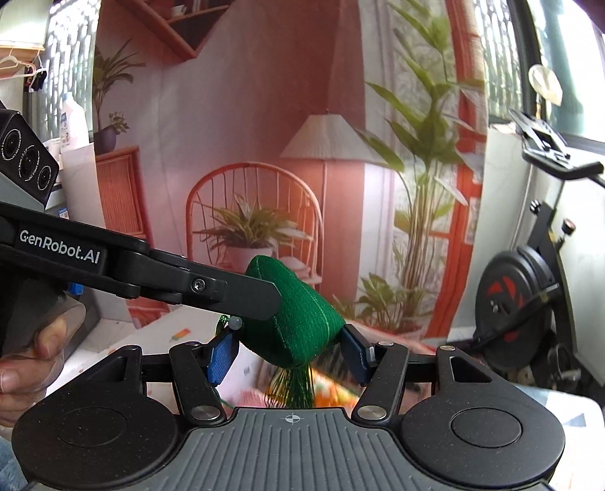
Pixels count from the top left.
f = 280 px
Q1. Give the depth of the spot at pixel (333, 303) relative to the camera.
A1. 90.3 centimeters

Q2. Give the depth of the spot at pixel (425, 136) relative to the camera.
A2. 65.6 centimeters

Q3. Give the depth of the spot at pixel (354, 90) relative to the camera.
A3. 62.7 centimeters

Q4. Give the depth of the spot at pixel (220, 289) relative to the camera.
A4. 11.1 centimeters

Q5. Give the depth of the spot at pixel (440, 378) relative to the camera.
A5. 6.8 centimeters

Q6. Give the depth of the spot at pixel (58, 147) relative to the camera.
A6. 102.4 centimeters

